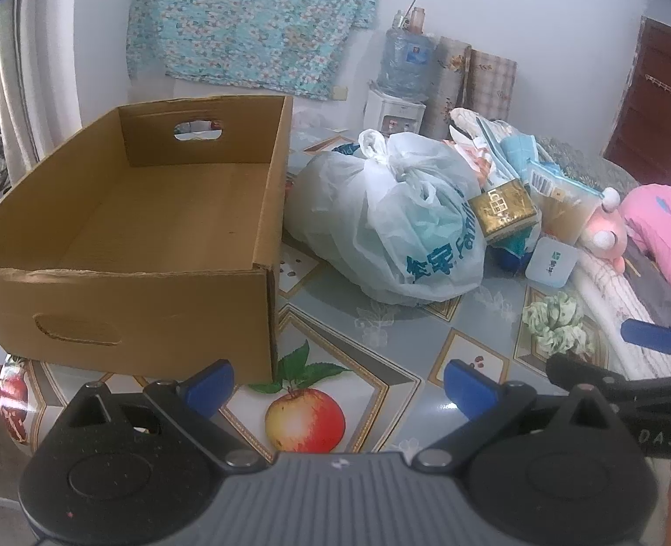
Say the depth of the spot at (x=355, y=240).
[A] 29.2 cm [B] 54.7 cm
[A] 29.2 cm
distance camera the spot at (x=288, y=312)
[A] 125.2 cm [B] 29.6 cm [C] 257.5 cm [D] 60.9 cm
[B] 29.6 cm
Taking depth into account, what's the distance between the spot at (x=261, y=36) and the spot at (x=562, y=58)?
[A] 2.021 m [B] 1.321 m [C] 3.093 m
[A] 2.021 m
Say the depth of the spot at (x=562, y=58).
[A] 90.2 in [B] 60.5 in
[B] 60.5 in
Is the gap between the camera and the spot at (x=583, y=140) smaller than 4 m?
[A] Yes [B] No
[A] Yes
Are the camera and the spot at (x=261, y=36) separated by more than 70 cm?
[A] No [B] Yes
[B] Yes
